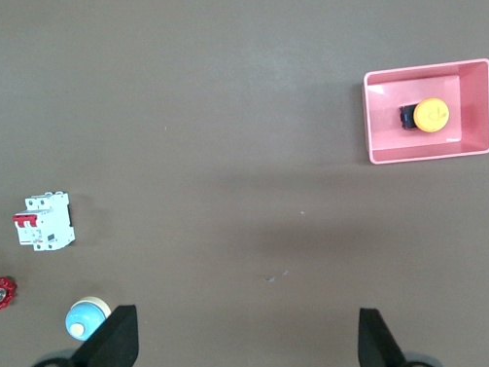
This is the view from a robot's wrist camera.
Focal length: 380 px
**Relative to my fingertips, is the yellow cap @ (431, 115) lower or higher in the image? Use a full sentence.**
In the image, the yellow cap @ (431, 115) appears higher than the fingertips.

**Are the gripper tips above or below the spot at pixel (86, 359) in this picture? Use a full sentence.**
In the picture, the gripper tips are above the spot at pixel (86, 359).

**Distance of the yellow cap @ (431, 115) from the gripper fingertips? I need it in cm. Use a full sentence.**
Right now, the yellow cap @ (431, 115) is 35.5 cm from the gripper tips.

